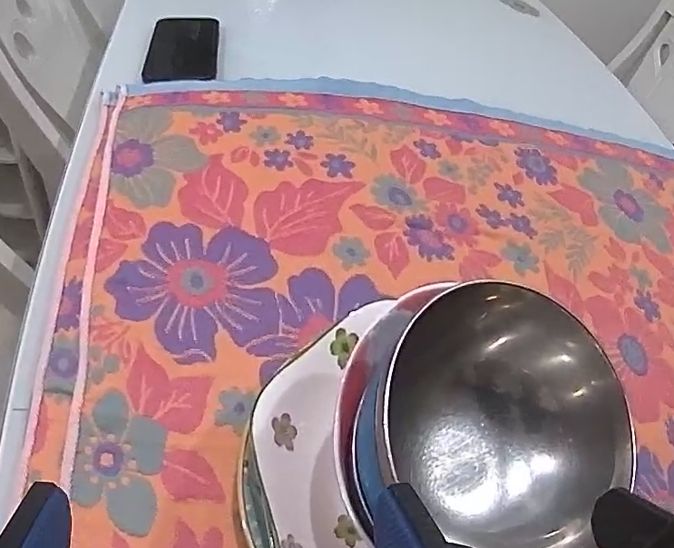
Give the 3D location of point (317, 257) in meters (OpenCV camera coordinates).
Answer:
(-0.013, -0.012, 0.394)

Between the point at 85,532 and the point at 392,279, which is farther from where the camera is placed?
the point at 392,279

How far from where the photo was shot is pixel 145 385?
29.8 centimetres

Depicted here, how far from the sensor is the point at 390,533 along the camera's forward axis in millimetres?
105

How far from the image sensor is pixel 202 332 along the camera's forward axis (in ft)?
1.089

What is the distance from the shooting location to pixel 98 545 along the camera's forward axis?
0.230m

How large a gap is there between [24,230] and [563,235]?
1192mm

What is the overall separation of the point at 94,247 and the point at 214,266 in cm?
8.5

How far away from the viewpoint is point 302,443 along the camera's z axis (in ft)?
0.870

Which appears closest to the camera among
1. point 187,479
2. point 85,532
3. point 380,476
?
point 380,476

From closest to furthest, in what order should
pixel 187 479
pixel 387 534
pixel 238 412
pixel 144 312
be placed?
pixel 387 534 < pixel 187 479 < pixel 238 412 < pixel 144 312

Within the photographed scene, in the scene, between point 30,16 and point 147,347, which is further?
point 30,16

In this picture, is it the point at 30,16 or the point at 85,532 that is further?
the point at 30,16

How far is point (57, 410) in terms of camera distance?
10.95 inches

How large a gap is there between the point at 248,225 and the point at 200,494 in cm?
20.2

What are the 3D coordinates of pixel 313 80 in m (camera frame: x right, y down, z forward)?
(-0.018, -0.202, 0.558)

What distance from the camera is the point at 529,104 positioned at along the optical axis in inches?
25.76

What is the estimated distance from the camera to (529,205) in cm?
49.2

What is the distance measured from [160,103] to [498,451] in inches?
16.93

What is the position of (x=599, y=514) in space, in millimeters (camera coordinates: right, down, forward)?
(80, 65, 139)

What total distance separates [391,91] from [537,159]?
16.7 centimetres

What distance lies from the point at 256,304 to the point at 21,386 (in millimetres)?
158

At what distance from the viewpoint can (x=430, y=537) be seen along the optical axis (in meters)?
0.095
